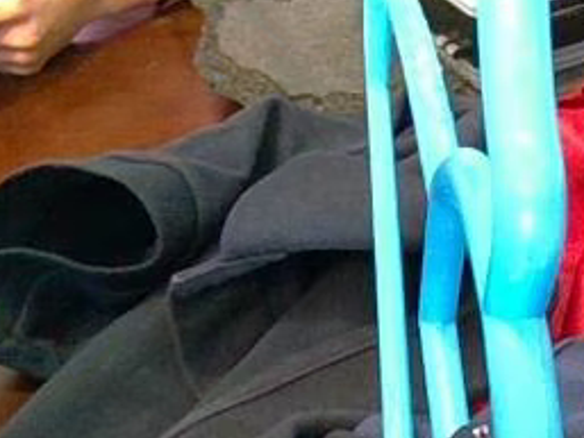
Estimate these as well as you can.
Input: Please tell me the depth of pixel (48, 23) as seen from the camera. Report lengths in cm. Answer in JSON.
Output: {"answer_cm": 59.4}
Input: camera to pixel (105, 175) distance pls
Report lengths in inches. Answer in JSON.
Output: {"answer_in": 12.4}
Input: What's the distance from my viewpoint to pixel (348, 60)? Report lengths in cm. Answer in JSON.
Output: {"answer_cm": 49.8}
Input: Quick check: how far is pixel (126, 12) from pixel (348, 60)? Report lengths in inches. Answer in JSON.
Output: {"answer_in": 7.7}
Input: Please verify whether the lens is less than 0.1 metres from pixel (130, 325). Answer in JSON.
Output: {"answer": false}
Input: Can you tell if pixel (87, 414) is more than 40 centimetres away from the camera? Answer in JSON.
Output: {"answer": false}
